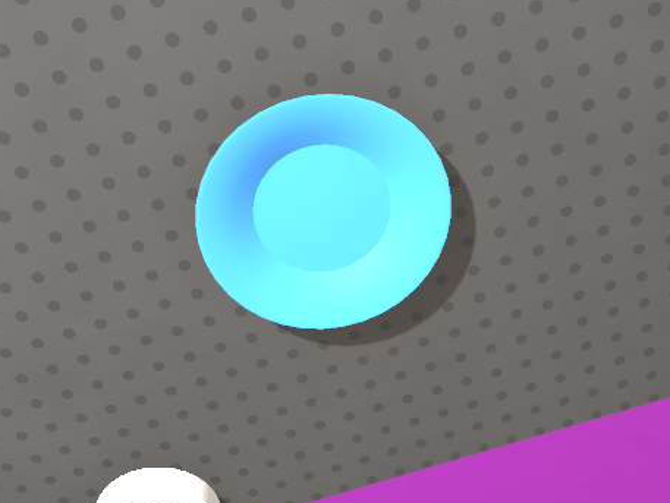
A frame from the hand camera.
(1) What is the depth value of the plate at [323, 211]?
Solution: About 39.2 cm.
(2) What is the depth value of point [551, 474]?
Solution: About 169.4 cm.
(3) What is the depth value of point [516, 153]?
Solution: About 39.4 cm.
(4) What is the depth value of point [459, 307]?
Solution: About 43.9 cm.
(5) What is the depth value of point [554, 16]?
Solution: About 36.0 cm.
